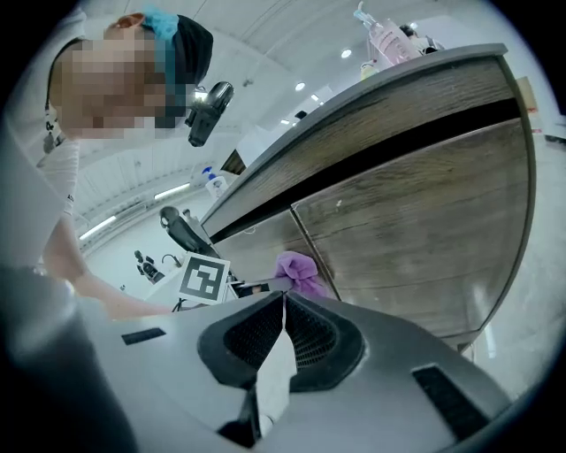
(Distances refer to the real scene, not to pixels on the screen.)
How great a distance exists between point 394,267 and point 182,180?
15.343 ft

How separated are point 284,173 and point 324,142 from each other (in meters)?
0.07

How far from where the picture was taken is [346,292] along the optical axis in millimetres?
250

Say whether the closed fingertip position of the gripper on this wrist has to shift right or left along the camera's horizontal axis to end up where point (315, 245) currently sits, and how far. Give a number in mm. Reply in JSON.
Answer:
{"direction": "right", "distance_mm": 61}

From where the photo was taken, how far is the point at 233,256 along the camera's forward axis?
1.364ft

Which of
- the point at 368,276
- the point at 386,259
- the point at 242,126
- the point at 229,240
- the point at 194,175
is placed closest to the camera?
the point at 386,259

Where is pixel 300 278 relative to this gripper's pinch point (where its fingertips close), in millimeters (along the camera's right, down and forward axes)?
(35, 43, 129)

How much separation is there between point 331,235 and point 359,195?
77 millimetres

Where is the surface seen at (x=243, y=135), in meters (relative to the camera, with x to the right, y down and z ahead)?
(-1.170, -2.543, 3.274)

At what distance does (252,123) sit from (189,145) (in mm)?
1610

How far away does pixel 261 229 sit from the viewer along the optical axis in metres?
0.29

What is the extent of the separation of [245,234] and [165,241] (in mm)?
4699

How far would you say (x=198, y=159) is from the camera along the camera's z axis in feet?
10.69

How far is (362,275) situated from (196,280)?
0.856ft

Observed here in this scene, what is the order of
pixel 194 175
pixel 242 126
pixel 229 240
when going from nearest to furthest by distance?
pixel 229 240
pixel 242 126
pixel 194 175

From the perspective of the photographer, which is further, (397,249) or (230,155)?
(230,155)

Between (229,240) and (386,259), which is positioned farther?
(229,240)

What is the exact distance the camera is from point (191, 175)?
3.37 m

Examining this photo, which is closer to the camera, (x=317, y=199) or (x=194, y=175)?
(x=317, y=199)

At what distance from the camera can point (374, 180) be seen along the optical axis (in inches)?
5.49

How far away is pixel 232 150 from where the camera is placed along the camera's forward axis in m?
3.88

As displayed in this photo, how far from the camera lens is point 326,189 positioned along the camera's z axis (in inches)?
6.98

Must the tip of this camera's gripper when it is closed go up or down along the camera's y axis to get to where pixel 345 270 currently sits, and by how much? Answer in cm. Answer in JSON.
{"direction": "down", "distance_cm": 2.8}

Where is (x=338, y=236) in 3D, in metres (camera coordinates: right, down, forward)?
(0.084, 0.017, 0.202)

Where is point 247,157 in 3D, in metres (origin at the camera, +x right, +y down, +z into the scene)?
(-1.088, -1.951, 3.525)

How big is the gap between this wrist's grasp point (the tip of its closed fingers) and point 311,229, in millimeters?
134

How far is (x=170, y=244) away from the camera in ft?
11.14
